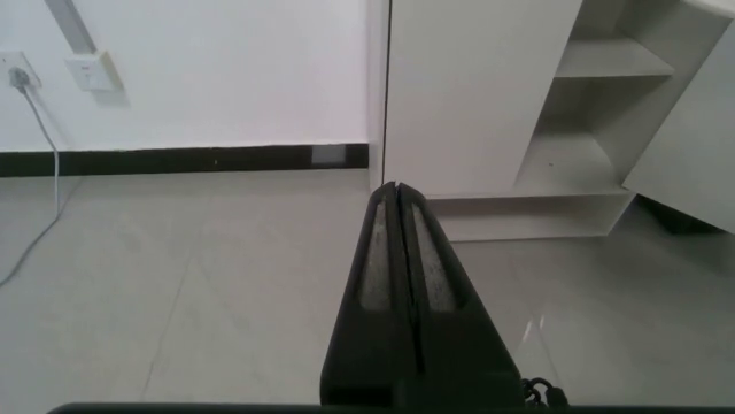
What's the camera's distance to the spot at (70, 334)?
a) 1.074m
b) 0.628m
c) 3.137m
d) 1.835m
b) 0.628m
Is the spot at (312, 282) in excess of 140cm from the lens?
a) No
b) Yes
a) No
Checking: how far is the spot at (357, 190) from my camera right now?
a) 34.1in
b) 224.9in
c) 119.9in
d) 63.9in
a) 34.1in
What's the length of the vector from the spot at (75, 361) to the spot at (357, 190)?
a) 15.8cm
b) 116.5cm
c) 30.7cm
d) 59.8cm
d) 59.8cm
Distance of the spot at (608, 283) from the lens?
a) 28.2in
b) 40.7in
a) 28.2in
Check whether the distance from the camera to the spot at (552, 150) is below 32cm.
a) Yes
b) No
b) No
